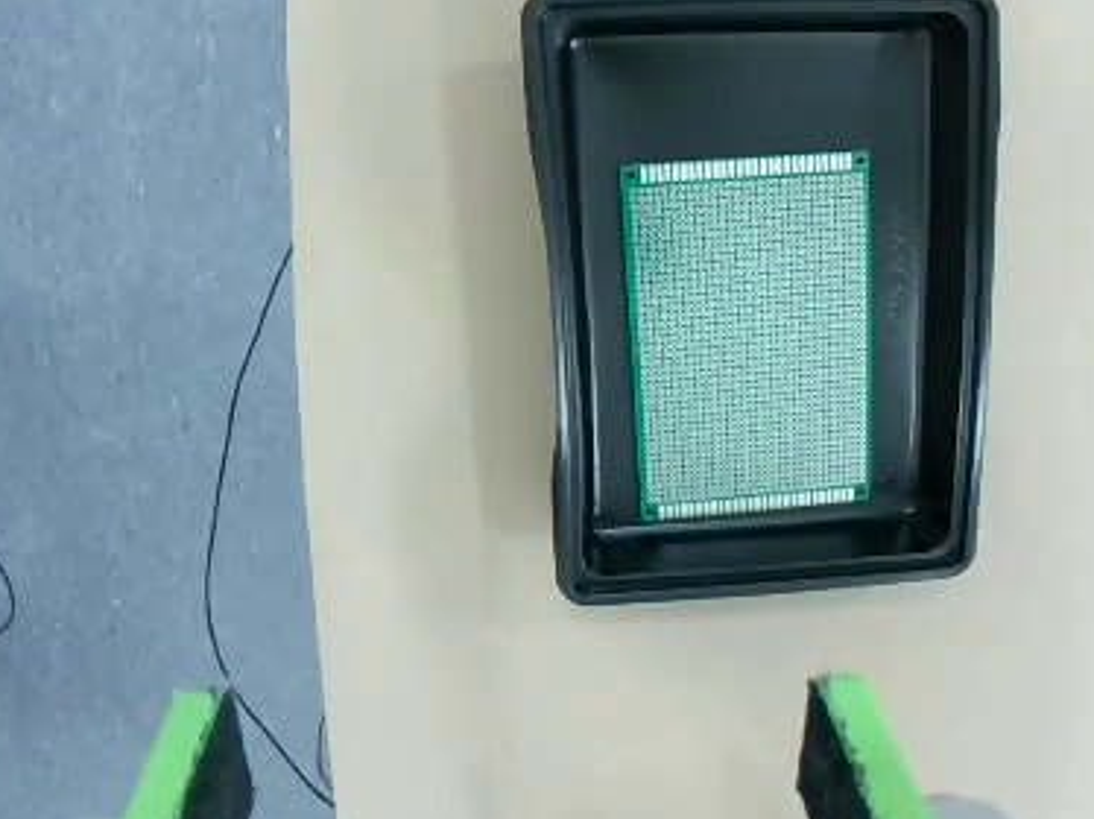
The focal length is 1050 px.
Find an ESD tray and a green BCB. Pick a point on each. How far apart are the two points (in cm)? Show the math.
ESD tray: at (759, 4), depth ≈ 27.6 cm
Green BCB: at (753, 334), depth ≈ 33.3 cm
Gap across the image ≈ 9.1 cm
Depth gap = 33.3 - 27.6 = 5.7 cm
Straight-line distance = sqrt(gap across the image^2 + depth gap^2) = sqrt(9.1^2 + 5.7^2) = 10.7 cm
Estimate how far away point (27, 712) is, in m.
1.422
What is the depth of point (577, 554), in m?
0.325
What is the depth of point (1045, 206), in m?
0.323
